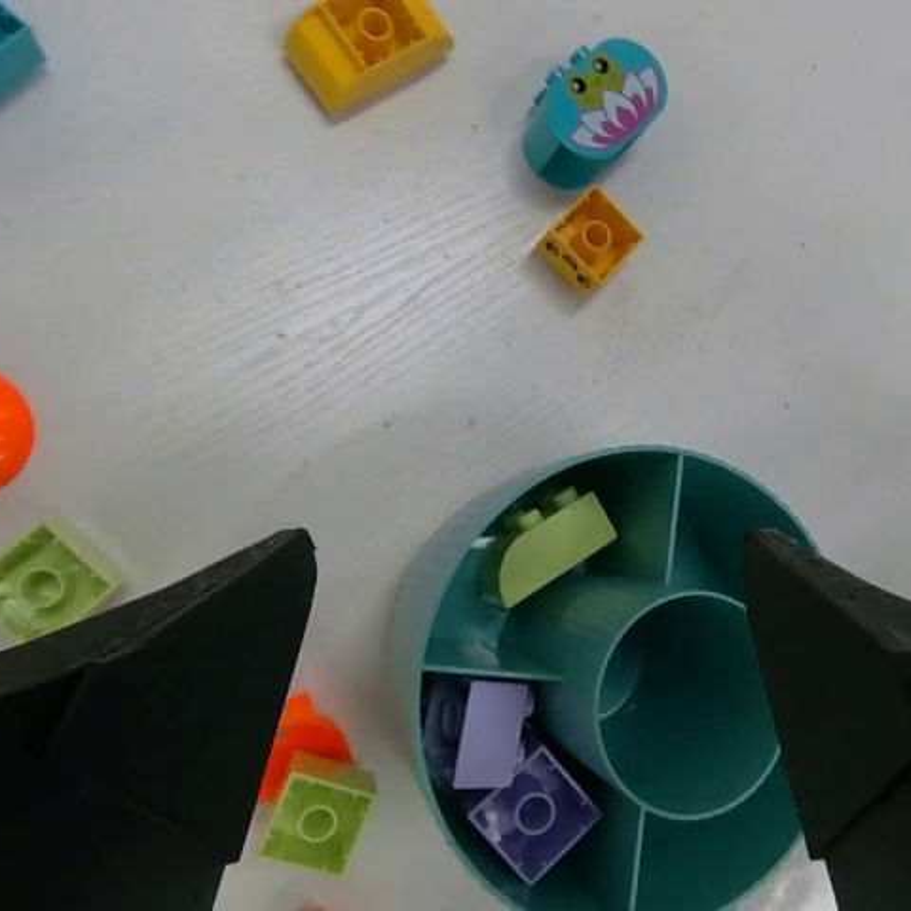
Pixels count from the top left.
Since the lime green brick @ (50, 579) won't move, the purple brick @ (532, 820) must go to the left in the image to meet it.
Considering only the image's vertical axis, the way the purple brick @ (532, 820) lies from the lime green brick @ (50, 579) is down.
